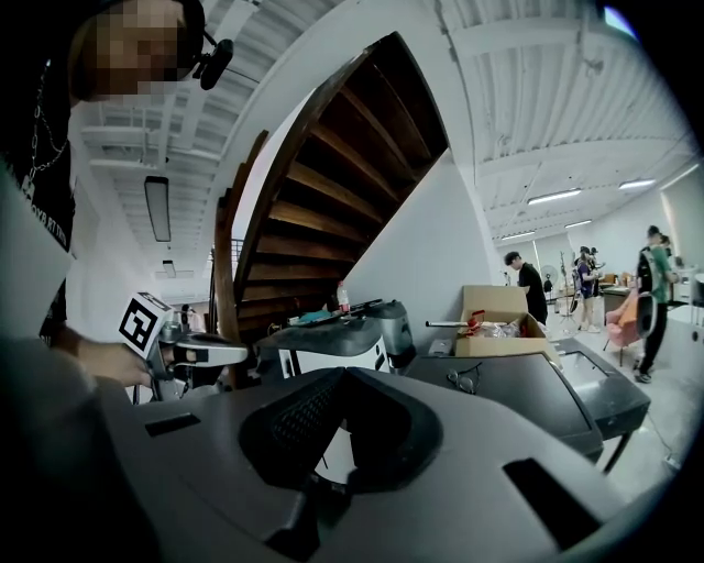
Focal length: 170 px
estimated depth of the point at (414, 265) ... 5.4 ft.
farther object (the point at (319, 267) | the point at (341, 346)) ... The point at (319, 267).
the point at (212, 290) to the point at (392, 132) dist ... 8.2 ft.
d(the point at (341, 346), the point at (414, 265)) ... 4.3 ft.
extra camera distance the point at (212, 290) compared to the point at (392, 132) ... 2.3 ft.
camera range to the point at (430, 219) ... 5.0 ft.
